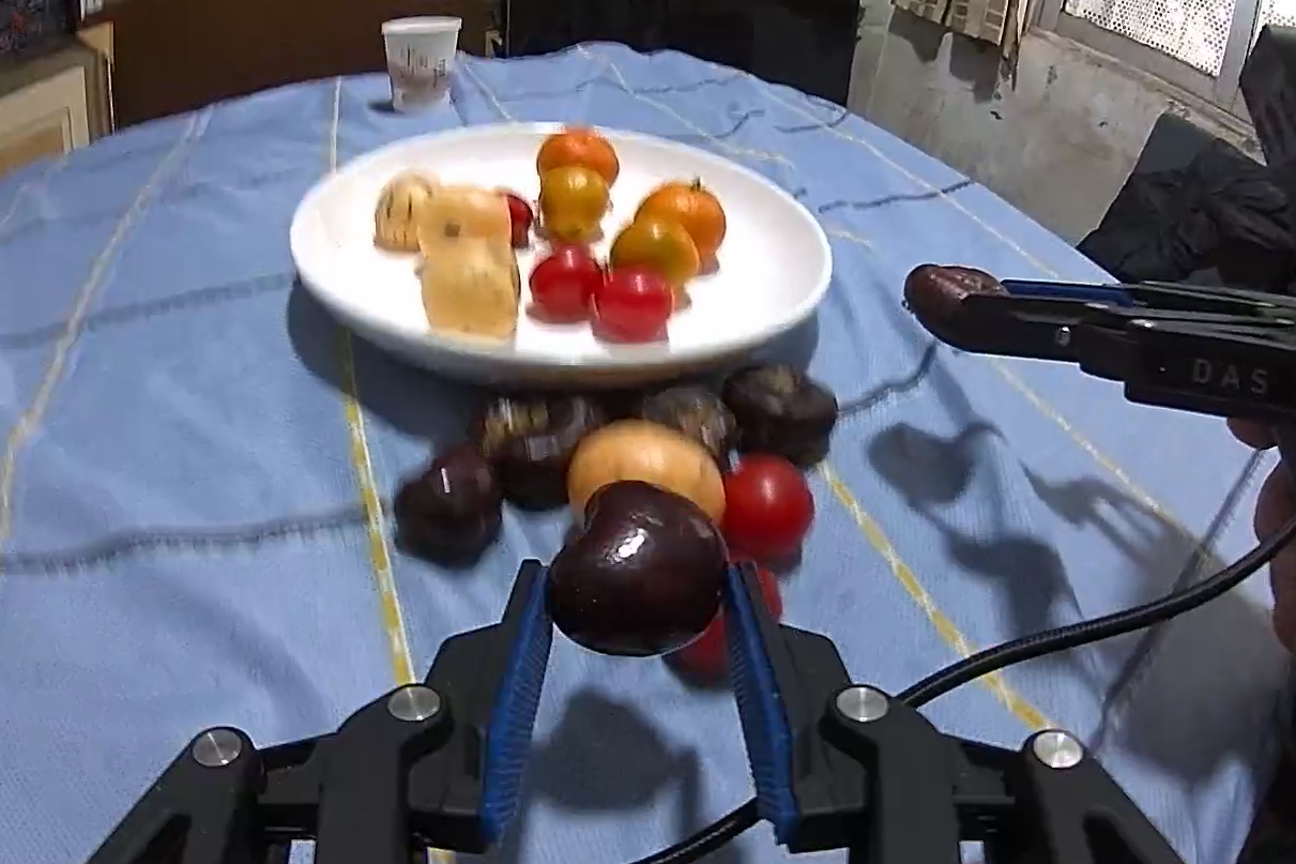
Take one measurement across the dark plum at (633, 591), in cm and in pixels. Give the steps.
True size ≈ 3.3 cm
Edge pixels: (610, 654), (671, 490)
Apparent size = √((671 − 610)² + (654 − 490)²) = 175 px
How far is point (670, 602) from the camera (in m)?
0.111
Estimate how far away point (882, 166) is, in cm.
51.9
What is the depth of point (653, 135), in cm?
52.5
